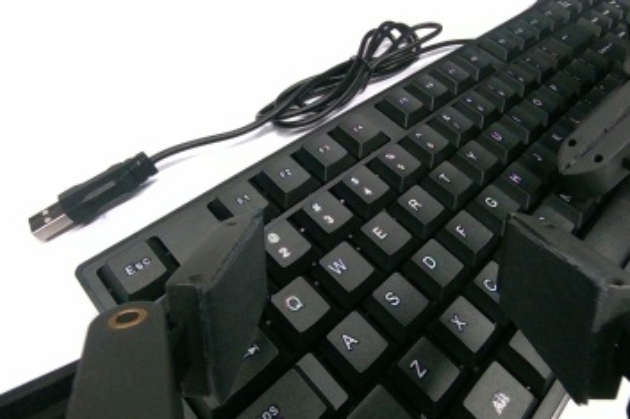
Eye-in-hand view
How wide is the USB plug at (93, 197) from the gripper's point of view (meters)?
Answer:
0.012m, roughly.
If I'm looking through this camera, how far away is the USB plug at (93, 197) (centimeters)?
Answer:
The camera is 14.1cm from the USB plug at (93, 197).
